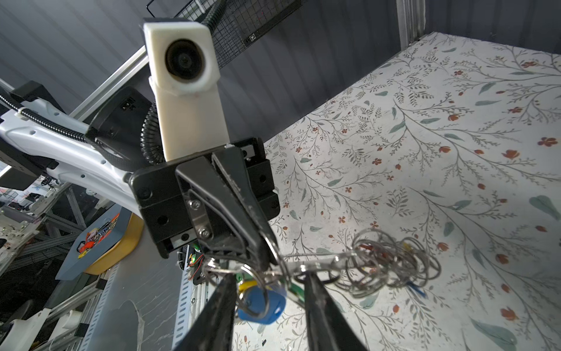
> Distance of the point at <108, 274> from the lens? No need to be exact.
70 centimeters
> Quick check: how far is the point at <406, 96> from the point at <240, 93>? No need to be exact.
45 centimeters
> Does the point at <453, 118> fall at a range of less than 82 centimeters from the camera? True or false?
true
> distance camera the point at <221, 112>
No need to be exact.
15 centimeters
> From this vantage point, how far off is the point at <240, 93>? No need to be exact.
62 centimeters
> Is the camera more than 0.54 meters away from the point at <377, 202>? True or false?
false
